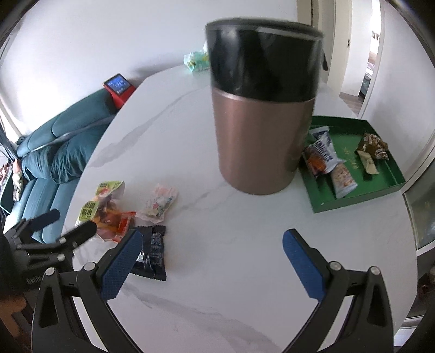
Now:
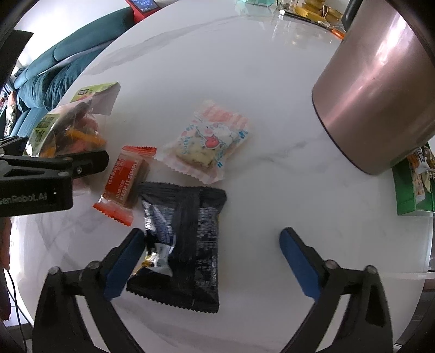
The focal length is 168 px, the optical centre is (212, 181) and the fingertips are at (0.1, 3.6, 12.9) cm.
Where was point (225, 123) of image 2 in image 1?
[164, 195]
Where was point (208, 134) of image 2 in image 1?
[154, 202]
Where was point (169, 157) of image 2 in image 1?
[141, 215]
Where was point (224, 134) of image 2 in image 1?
[160, 201]
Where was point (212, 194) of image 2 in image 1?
[158, 227]
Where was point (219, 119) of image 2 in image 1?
[161, 193]
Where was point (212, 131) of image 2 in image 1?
[156, 200]
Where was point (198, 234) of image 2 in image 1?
[151, 243]
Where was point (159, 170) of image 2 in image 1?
[138, 220]
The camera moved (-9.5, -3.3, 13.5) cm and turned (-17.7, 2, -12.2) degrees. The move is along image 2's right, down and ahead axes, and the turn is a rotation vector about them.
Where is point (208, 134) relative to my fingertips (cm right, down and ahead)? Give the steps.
Match in image 1: (154, 202)
Lens distortion: too large to triangulate
Estimated depth ≈ 11.2 cm
Right of the camera = (x − centre x) × depth / focal length = (208 − 212) × 11.2 / 168 = -0.3 cm
Down from the camera = (y − centre y) × depth / focal length = (134 − 181) × 11.2 / 168 = -3.1 cm
Offset = (right, down, depth) − fingertips = (-0.3, -3.1, 11.2) − (0.1, 3.6, 12.9) = (-0.4, -6.7, -1.7) cm
Would closing now pinch that exact spot? no
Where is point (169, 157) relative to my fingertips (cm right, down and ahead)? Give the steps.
Match in image 1: (141, 215)
Lens distortion: too large to triangulate
Estimated depth ≈ 11.0 cm
Right of the camera ≈ -3.0 cm
Down from the camera ≈ -1.6 cm
Offset = (right, down, depth) − fingertips = (-3.0, -1.6, 11.0) − (0.1, 3.6, 12.9) = (-3.1, -5.2, -1.9) cm
Would closing now pinch that exact spot? no
